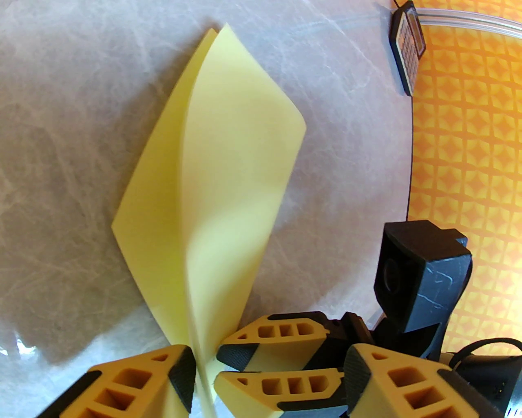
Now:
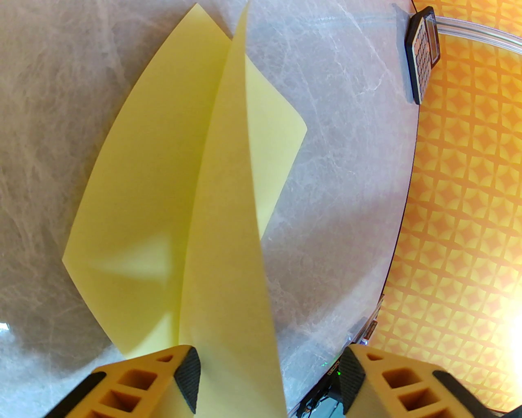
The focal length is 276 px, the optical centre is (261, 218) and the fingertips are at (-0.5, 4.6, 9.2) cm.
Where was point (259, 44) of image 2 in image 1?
[260, 59]
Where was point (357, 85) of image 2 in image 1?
[347, 84]
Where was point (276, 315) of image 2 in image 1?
[297, 294]
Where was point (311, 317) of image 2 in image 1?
[329, 299]
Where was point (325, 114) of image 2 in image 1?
[321, 111]
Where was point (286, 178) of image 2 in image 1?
[292, 168]
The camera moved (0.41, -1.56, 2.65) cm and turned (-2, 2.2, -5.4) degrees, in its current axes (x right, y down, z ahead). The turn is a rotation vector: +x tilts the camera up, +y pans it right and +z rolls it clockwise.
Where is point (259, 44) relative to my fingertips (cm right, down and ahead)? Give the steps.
In image 1: (260, 59)
Lens distortion: small
Corrected for the turn = (260, 59) rotated by (2, -2.2, 5.4) degrees = (265, 46)
Parallax in x = 265 - 259 = 6 px, too small to triangulate
Estimated depth ≈ 10.9 cm
Right of the camera ≈ -0.1 cm
Down from the camera ≈ -8.2 cm
From the fingertips = (right, down, depth) - fingertips = (-0.1, -8.2, 10.9) - (-0.5, 4.6, 9.2) = (0.4, -12.8, 1.7) cm
Is that point where the fingertips would close? no
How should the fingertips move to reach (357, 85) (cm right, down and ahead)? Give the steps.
In image 1: (347, 84)
Lens distortion: small
Corrected for the turn = (347, 84) rotated by (2, -2.2, 5.4) degrees = (350, 82)
Parallax in x = 350 - 357 = -7 px, too small to triangulate
Estimated depth ≈ 20.0 cm
Right of the camera ≈ 8.1 cm
Down from the camera ≈ -11.2 cm
From the fingertips = (right, down, depth) - fingertips = (8.1, -11.2, 20.0) - (-0.5, 4.6, 9.2) = (8.6, -15.8, 10.8) cm
Is that point where the fingertips would close? no
